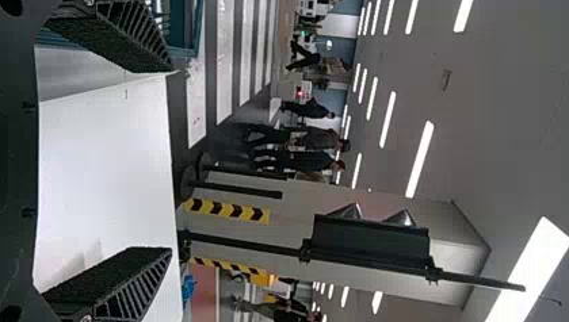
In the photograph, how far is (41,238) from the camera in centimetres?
39.2

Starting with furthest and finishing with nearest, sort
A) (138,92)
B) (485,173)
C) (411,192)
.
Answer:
(411,192) → (485,173) → (138,92)

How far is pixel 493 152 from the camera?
8.568 feet

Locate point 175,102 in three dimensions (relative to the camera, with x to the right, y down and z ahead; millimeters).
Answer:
(-851, -461, 2287)

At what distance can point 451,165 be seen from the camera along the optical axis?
3.350 metres

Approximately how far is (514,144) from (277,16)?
5.055 m

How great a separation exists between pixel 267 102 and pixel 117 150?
237.93 inches

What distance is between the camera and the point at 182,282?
2794 mm

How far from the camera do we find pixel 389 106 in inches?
254.11

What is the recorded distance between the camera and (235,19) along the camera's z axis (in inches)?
133.98

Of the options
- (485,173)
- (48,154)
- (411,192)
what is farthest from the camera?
(411,192)

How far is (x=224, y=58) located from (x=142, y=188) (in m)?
2.909

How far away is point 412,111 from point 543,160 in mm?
3019

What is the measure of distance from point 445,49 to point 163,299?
449.0 cm

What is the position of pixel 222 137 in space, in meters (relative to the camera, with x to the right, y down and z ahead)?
(-0.759, -0.294, 3.629)

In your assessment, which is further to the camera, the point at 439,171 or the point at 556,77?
the point at 439,171

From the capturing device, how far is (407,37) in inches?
231.13

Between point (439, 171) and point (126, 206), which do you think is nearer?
point (126, 206)

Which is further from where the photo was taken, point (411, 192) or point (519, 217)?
point (411, 192)

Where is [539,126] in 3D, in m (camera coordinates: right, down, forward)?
(1.865, -0.253, 2.123)

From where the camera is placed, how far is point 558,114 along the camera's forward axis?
1966 mm

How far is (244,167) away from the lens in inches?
199.35

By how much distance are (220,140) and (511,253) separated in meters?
2.978
